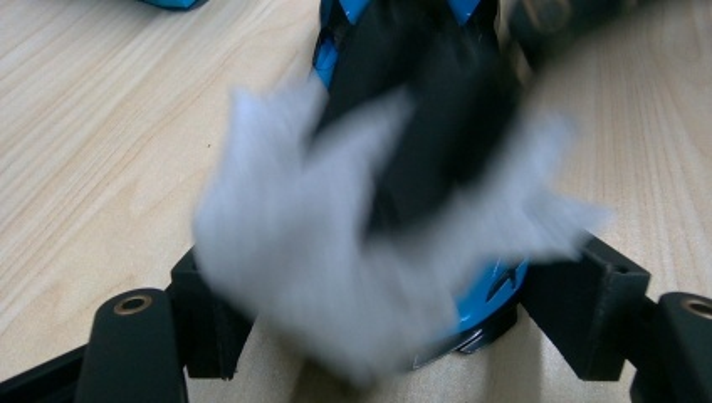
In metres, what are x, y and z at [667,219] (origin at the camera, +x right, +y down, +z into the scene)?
(0.096, 0.005, 0.112)

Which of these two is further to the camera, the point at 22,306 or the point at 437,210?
the point at 22,306

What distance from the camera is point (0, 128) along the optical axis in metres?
0.148

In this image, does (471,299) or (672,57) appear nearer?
(471,299)

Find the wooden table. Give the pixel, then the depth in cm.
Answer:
(101, 151), 13.9 cm

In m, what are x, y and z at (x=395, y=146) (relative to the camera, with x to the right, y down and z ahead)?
(0.007, -0.009, 0.062)

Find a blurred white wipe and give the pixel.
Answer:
[336, 277]

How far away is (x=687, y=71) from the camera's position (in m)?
0.143

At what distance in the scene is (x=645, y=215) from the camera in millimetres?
113

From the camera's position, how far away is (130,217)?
0.403 ft

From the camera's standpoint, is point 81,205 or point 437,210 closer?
point 437,210

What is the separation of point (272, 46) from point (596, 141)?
0.138m

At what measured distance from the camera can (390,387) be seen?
9.2 cm

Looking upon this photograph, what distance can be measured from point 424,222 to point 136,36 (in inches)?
7.22

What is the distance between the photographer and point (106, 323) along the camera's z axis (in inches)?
2.32

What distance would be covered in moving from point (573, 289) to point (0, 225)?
0.172 metres

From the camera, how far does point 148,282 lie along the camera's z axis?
110mm

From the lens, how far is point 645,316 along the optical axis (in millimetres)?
63

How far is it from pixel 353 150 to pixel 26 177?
142 millimetres
